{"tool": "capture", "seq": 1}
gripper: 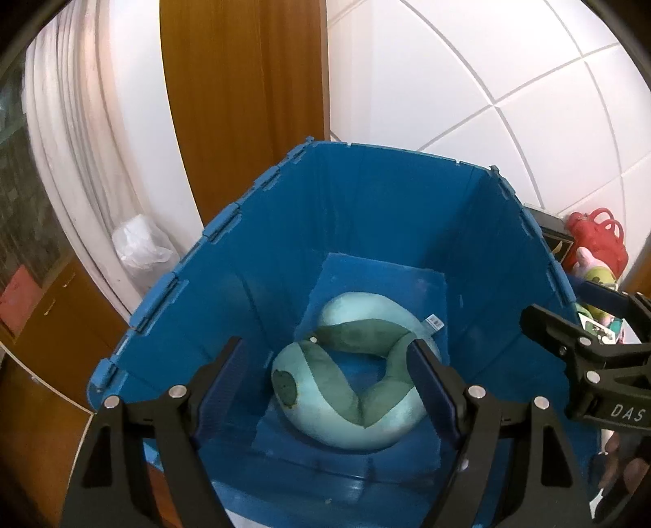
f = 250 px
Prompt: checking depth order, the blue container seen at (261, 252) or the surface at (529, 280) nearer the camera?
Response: the surface at (529, 280)

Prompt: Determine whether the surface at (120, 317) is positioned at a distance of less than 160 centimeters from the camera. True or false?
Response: true

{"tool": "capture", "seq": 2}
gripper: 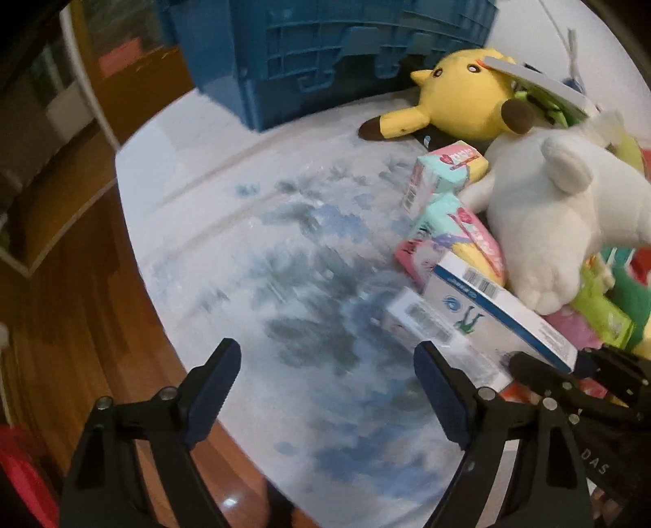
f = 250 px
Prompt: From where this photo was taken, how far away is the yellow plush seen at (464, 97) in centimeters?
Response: 20.6 centimeters

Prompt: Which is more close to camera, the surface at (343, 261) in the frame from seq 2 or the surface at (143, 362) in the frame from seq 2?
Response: the surface at (343, 261) in the frame from seq 2

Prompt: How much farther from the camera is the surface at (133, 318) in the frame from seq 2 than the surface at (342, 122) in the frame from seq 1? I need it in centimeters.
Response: 34.3 centimeters

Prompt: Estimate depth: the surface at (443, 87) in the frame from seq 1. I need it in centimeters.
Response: 43.9 centimeters

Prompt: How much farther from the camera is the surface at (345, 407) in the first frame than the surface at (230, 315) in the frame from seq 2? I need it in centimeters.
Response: 11.5 centimeters

